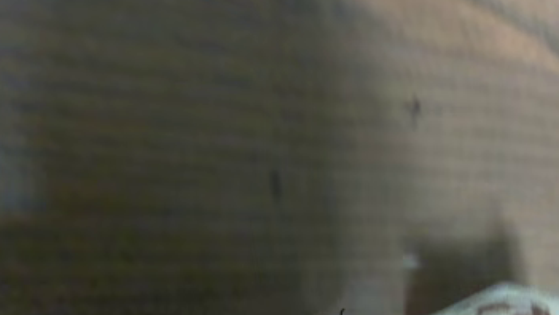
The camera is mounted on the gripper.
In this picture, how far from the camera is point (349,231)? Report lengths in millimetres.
111mm, roughly.
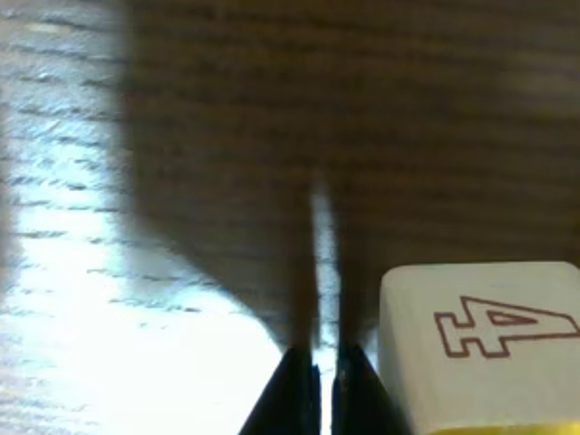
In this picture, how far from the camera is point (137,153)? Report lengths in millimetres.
83mm, roughly.
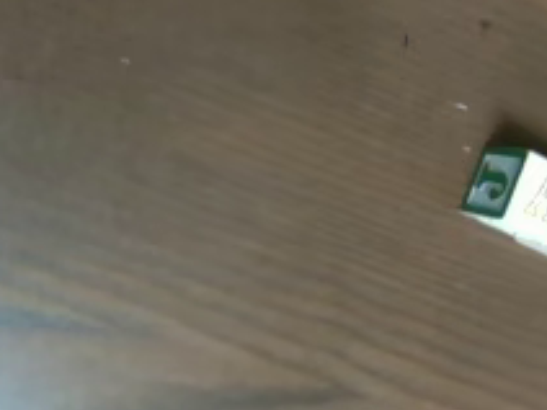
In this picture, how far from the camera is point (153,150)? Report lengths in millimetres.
314mm, roughly.
